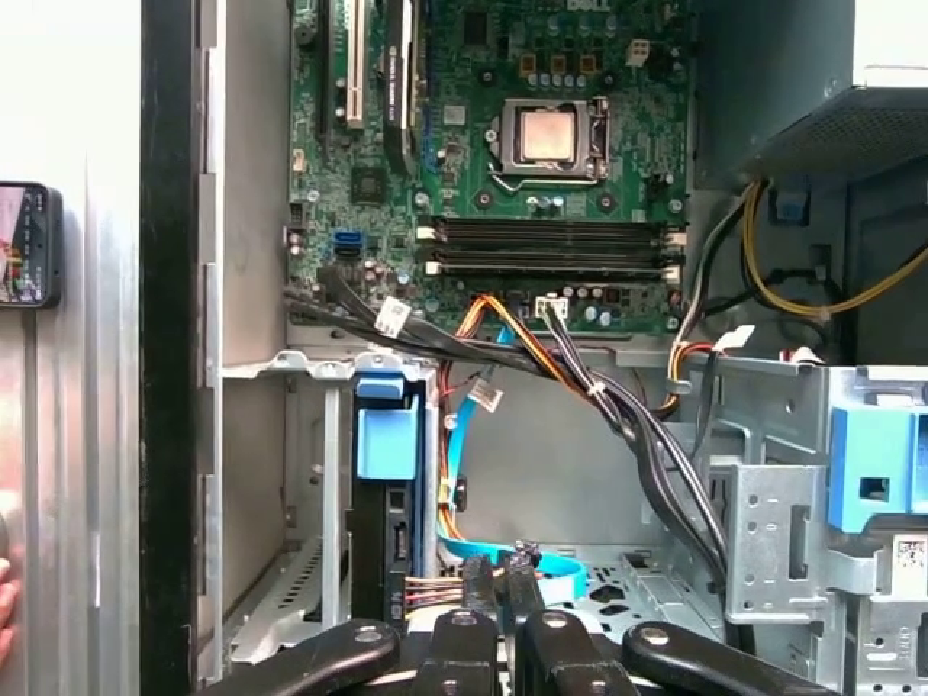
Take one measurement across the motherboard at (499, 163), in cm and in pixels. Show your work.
Physical size ~ 24.3 cm
Endpoints: (291, 157), (687, 169)
Size in the image = sqrt((687 - 291)**2 + (169 - 157)**2) = 396 px
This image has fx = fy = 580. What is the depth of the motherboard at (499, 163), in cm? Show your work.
Depth = focal length * physical size / size in the image = 580 * 24.3 / 396 = 35.6 cm
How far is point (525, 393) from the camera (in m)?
0.376
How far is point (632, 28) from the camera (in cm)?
34.8
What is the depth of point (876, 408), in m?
0.204
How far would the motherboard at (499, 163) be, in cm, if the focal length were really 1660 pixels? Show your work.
Depth = focal length * physical size / size in the image = 1660 * 24.3 / 396 = 101.9 cm
